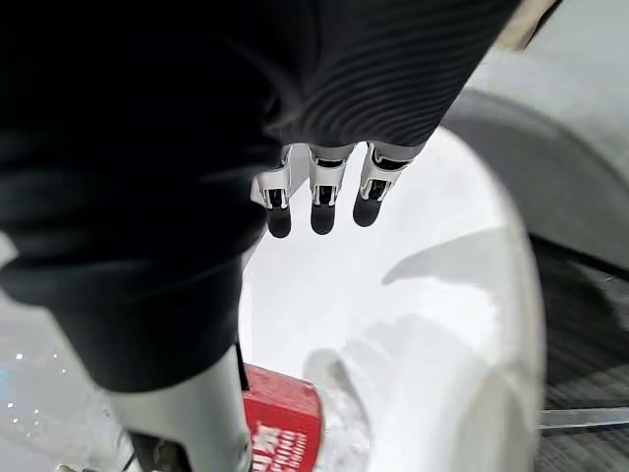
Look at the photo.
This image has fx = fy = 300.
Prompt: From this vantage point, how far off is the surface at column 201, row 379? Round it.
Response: That's 6 centimetres.

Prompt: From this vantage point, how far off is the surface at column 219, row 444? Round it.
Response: That's 7 centimetres.

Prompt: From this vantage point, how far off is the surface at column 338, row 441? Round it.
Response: That's 19 centimetres.

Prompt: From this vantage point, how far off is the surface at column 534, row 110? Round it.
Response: That's 24 centimetres.

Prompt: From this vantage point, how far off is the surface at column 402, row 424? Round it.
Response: That's 16 centimetres.

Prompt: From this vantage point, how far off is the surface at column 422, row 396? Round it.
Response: That's 16 centimetres.

